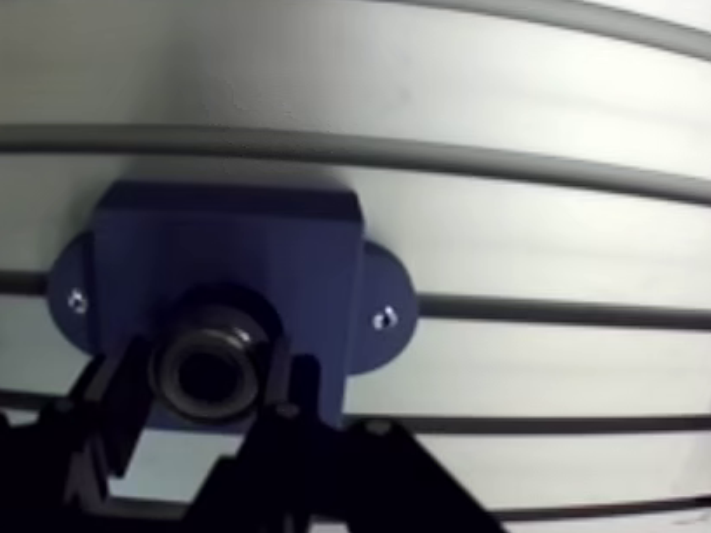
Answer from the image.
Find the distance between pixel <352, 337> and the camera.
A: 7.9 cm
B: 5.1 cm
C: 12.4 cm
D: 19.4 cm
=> D
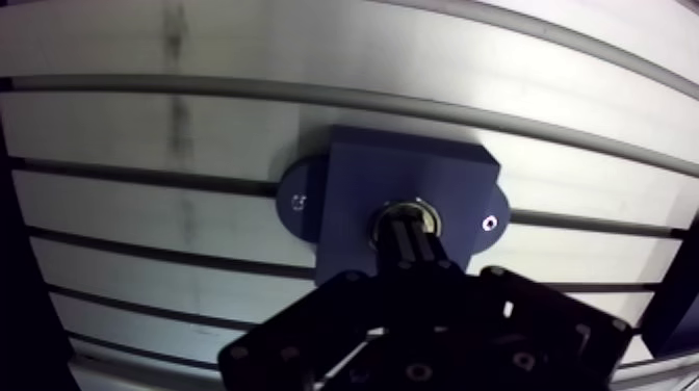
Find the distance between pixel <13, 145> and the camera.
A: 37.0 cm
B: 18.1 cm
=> B
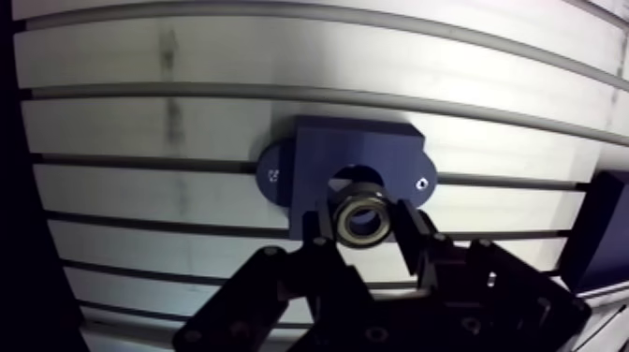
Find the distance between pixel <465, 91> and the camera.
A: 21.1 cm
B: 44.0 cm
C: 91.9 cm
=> A
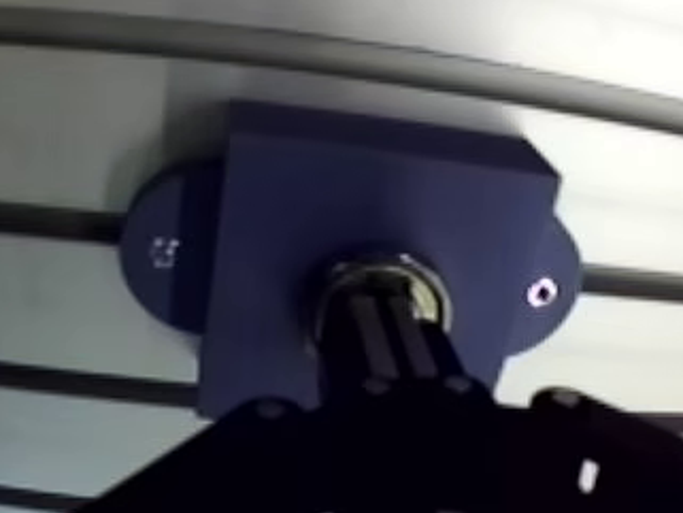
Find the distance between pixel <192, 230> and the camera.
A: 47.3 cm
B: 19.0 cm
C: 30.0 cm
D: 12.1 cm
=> B
